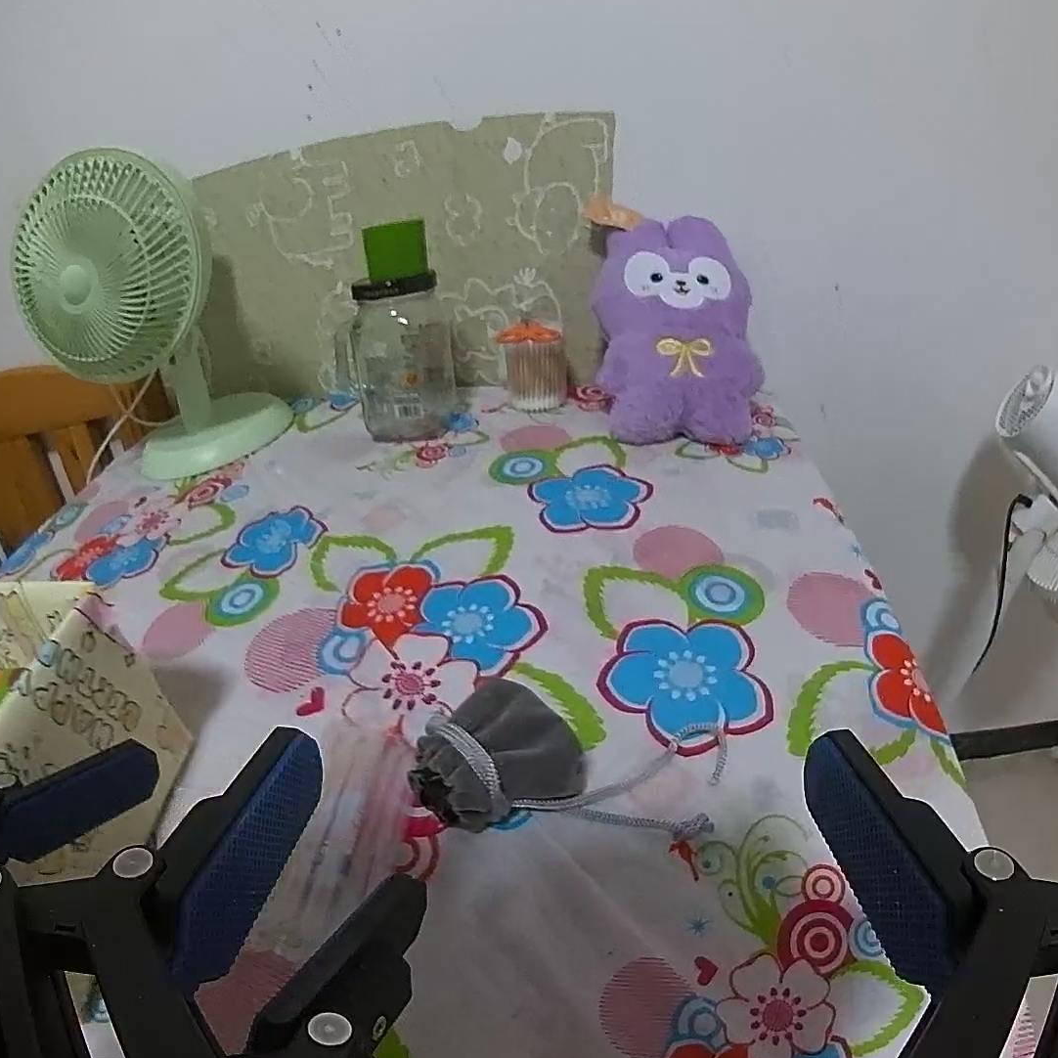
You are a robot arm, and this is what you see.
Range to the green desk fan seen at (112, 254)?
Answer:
Around 31.9 centimetres.
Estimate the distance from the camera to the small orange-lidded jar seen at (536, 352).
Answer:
Around 50.3 centimetres.
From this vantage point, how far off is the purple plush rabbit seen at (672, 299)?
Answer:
Around 44.7 centimetres.
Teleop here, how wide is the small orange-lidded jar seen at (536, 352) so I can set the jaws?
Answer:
Around 5.5 centimetres.
